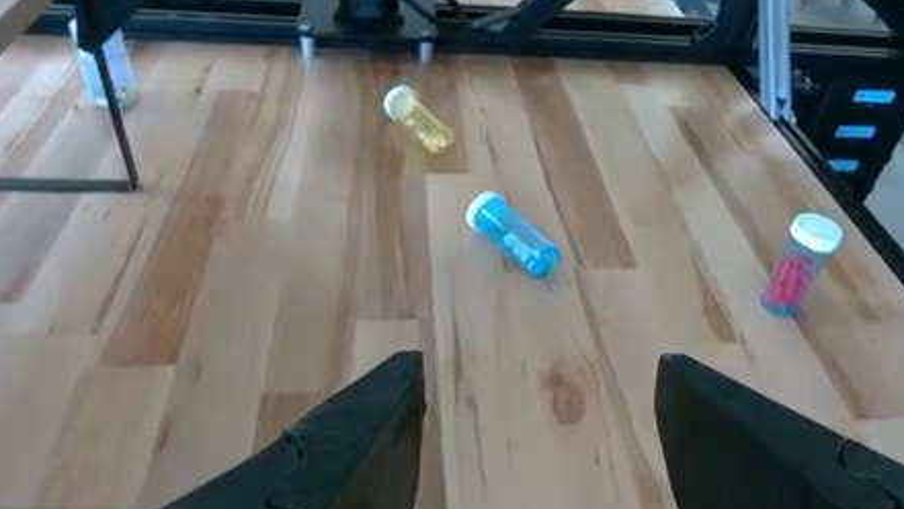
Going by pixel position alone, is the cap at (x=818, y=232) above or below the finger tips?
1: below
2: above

2

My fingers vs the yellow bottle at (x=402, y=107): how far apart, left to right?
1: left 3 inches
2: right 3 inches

1

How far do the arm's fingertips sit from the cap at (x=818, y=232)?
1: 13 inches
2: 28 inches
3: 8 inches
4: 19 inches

1

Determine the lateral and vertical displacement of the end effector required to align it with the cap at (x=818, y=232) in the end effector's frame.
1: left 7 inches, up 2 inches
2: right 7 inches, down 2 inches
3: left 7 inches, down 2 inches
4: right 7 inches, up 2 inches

2

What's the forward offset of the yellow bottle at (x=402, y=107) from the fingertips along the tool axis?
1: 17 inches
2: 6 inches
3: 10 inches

1

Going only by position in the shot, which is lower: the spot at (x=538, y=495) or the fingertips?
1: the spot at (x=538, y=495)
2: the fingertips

1

